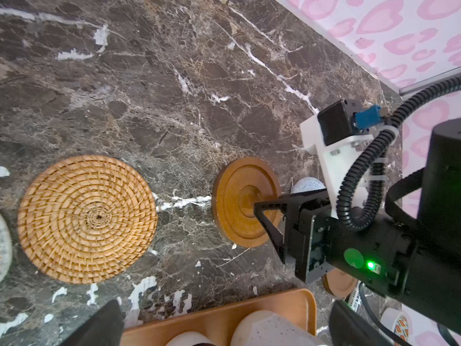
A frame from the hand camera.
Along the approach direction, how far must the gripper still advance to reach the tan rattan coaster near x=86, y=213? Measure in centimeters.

~9.7 centimeters

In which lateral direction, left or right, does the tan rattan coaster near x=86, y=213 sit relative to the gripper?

left

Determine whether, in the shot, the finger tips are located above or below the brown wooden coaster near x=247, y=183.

below

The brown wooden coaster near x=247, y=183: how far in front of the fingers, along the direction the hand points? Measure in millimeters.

~188 millimeters

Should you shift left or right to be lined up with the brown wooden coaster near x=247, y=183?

right

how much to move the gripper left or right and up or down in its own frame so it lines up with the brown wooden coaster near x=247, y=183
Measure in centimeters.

right by 3.0 centimeters, down by 2.9 centimeters

